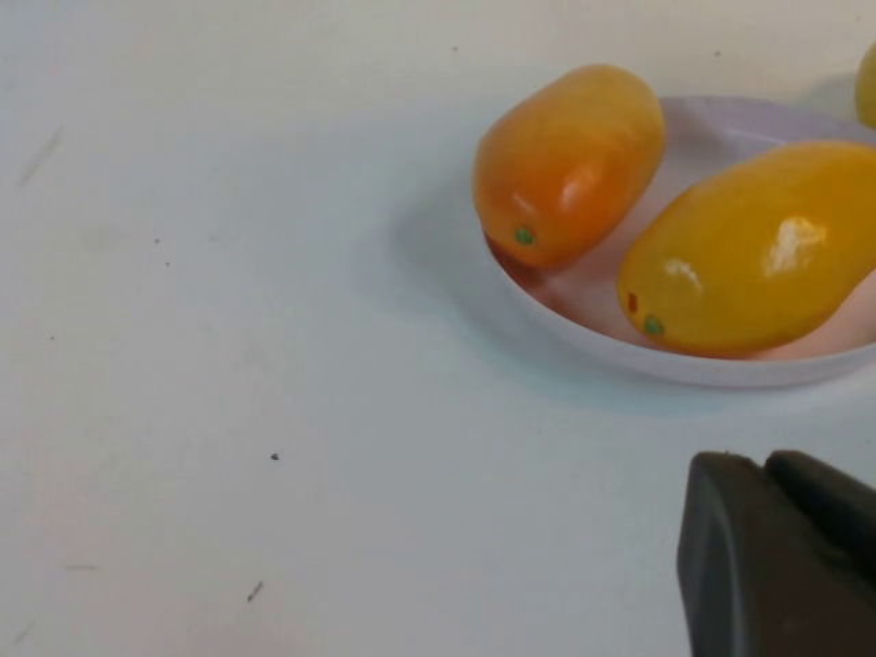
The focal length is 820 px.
<question>Now determine: the pink plate or the fruit at (564, 164), which is farther from the camera?
a) the pink plate
b) the fruit</question>
<answer>a</answer>
<question>Tell me the width of the fruit at (564, 164) in the real world.
a) 0.09 m
b) 0.17 m
c) 0.12 m
d) 0.06 m</question>
<answer>d</answer>
